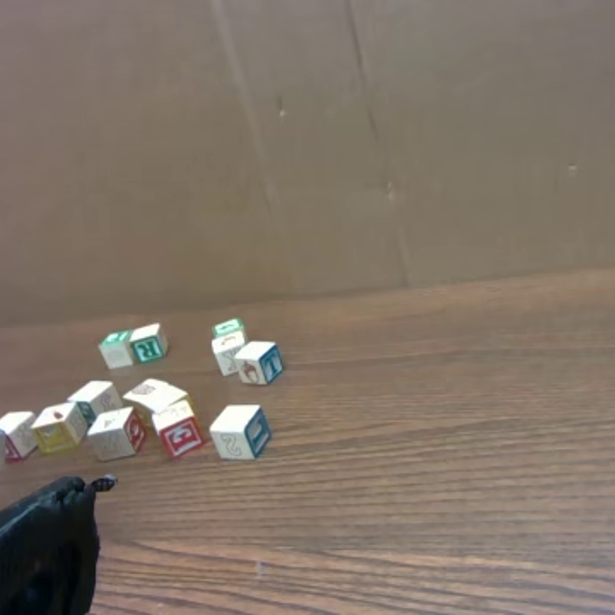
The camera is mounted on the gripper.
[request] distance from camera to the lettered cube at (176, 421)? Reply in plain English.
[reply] The depth of the lettered cube at (176, 421) is 43.9 cm.
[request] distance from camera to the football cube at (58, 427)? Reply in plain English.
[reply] The depth of the football cube at (58, 427) is 47.9 cm.
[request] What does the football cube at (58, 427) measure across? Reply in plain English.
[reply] The width of the football cube at (58, 427) is 4.3 cm.
